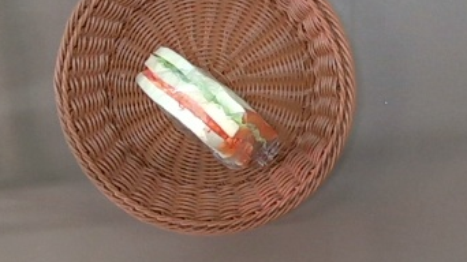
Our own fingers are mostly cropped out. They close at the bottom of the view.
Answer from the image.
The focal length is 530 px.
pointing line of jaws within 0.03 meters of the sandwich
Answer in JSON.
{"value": false}
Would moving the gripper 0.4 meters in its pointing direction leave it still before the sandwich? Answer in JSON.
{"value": false}
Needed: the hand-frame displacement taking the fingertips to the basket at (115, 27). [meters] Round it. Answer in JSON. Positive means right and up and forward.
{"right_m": -0.16, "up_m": 0.05, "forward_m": 0.40}
